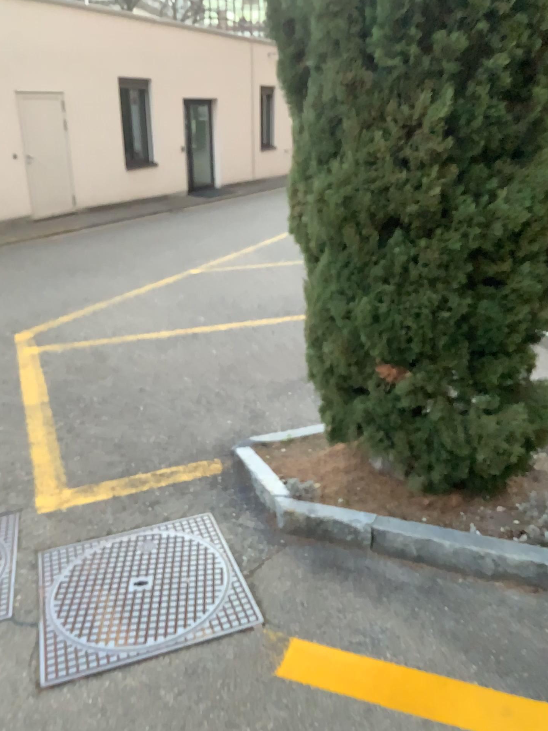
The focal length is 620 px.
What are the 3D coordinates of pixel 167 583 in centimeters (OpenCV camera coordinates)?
(-37, 76, 216)

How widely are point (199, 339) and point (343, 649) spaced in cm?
320

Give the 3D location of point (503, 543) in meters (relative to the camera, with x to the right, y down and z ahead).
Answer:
(0.79, 0.61, 2.14)

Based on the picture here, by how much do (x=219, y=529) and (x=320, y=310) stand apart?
96cm

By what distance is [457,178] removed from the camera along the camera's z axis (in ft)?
6.28

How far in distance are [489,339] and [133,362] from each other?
2.80m

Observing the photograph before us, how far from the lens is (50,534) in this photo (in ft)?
8.05

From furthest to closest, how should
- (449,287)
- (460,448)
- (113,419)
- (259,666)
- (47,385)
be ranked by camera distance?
(47,385), (113,419), (460,448), (449,287), (259,666)

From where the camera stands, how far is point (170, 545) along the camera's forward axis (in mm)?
2363

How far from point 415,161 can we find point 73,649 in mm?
1797

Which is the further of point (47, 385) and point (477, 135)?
point (47, 385)

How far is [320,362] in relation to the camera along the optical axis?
2.37 m

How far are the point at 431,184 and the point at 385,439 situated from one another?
3.10 ft

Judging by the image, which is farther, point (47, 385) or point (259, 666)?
point (47, 385)

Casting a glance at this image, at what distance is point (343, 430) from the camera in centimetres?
239

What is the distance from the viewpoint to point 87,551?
2343mm

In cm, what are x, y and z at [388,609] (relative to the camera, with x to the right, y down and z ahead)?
(37, 78, 199)

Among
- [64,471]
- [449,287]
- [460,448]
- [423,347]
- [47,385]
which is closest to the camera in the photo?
[449,287]

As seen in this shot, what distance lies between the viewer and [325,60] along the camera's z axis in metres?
1.80

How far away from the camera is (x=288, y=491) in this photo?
2501mm

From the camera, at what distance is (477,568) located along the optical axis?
2.10 meters

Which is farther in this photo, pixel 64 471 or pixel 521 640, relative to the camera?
pixel 64 471

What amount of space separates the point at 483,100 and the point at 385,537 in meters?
1.47
